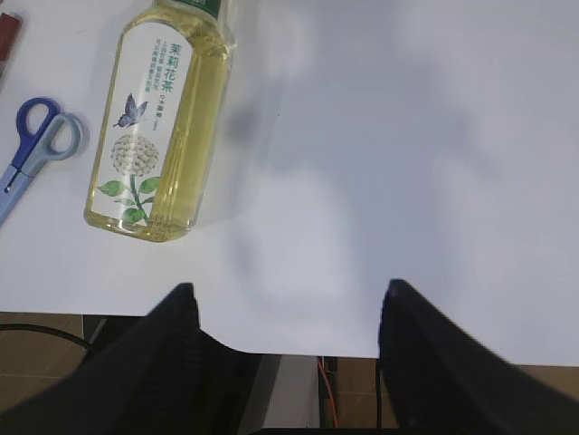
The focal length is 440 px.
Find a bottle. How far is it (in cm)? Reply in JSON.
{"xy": [163, 117], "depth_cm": 26.3}
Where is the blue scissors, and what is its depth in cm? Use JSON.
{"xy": [35, 149], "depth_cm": 32.7}
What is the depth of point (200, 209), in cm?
32.6
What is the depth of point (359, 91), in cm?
30.9
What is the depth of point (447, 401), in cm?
7.5
